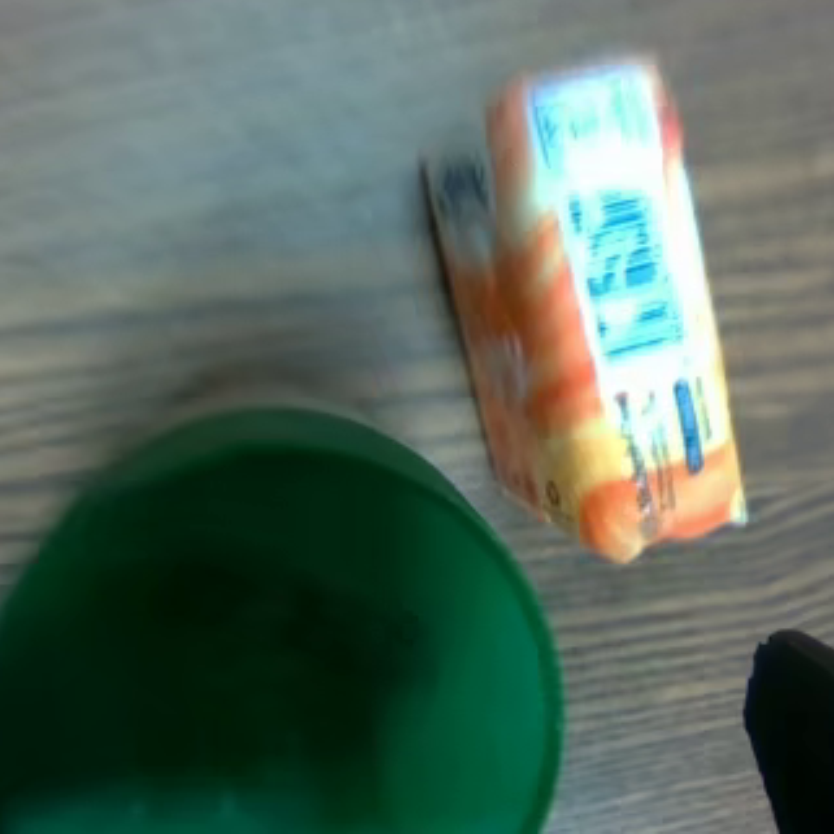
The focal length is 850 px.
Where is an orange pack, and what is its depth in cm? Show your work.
Pixel: (559, 206)
Endpoints: (539, 77), (628, 560)
Size in the image = √((628 − 539)² + (560 − 77)²) = 491 px
Actual size ≈ 7.5 cm
Depth = focal length × actual size ÷ size in the image = 850 × 7.5 ÷ 491 = 13.0 cm
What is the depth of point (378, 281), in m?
0.174
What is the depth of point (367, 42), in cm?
17.1
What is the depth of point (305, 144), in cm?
17.1
